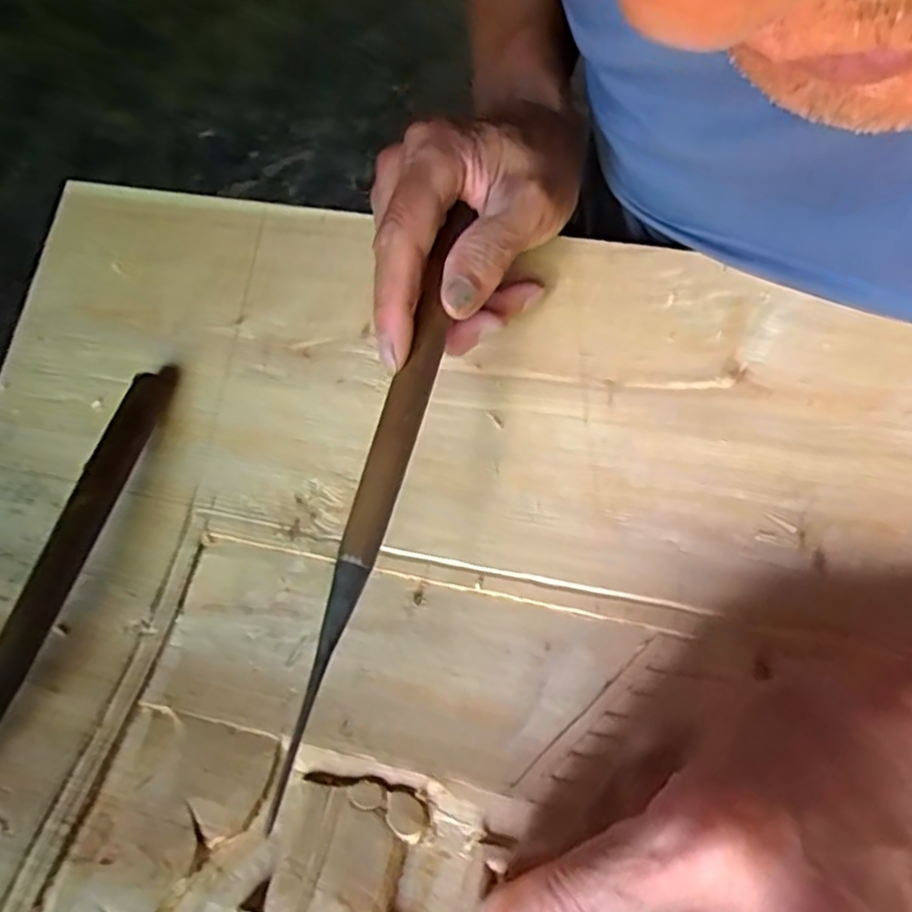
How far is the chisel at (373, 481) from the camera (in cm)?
25.4
